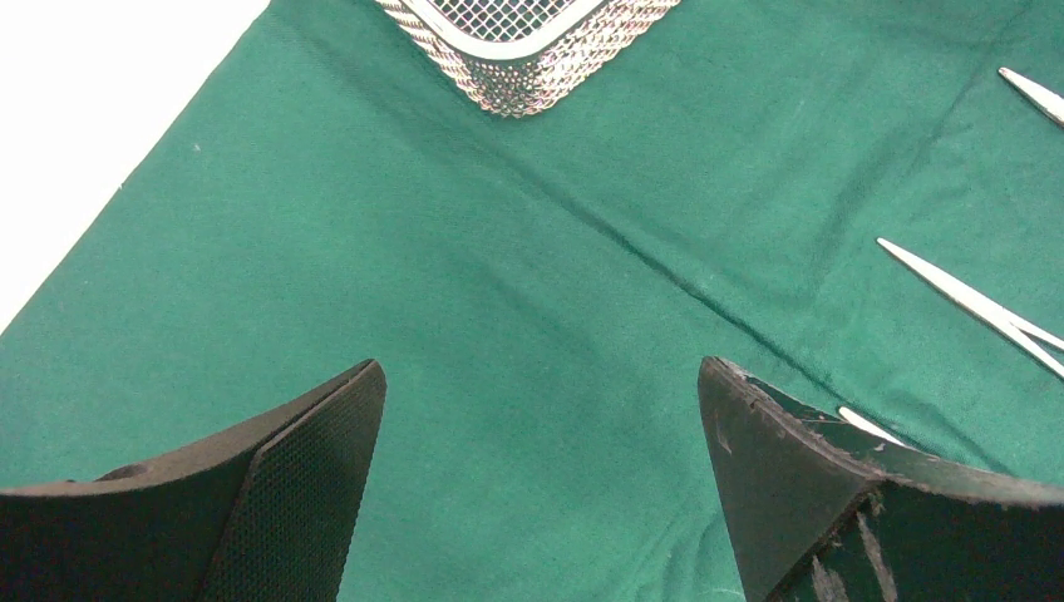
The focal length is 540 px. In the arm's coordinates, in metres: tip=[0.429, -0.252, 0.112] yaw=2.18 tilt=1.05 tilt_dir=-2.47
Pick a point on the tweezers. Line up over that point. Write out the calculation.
Tweezers: at (1039, 94)
Spot straight below the gripper: (560, 381)
Error right in the picture ≈ 0.212 m
Error up in the picture ≈ 0.125 m
Picture right, in the arm's axes = (cos(yaw), sin(yaw)) = (cos(2.18), sin(2.18)) = (-0.572, 0.820)
Picture up, in the arm's axes = (-sin(yaw), cos(yaw)) = (-0.820, -0.572)
Move = error right × picture right + error up × picture up = 0.212 × (-0.572, 0.820) + 0.125 × (-0.820, -0.572) = (-0.224, 0.102) m
Goal = tip + move = (0.429, -0.252) + (-0.224, 0.102) = (0.205, -0.150) m
Distance to move = √((-0.224)² + 0.102²) = 0.246 m
Lined up to begin with (within 0.02 m)? 0.246 ≥ 0.02, so no
